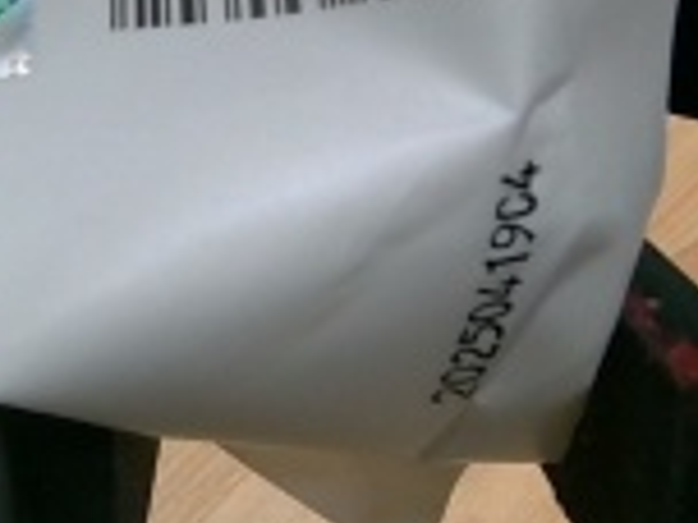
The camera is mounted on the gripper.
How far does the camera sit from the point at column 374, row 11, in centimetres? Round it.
6 cm
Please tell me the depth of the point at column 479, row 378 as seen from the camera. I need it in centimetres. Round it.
7 cm
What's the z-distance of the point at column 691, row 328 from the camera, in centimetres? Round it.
8 cm
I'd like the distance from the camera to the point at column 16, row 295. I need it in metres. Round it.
0.06 m
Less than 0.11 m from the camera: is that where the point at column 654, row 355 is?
Yes
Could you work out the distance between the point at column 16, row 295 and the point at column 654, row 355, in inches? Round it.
2 in
